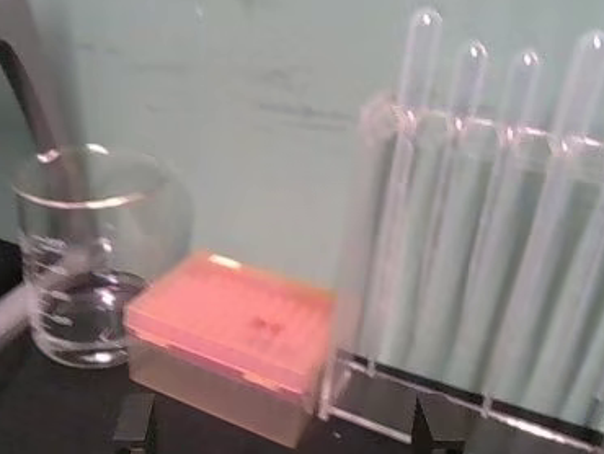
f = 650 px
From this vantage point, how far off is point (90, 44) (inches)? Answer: 16.4
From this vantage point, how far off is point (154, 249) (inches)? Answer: 15.3
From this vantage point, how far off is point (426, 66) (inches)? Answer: 13.4
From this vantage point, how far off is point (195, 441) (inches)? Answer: 13.9
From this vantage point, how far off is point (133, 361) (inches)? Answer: 15.1
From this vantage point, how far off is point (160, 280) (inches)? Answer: 15.6
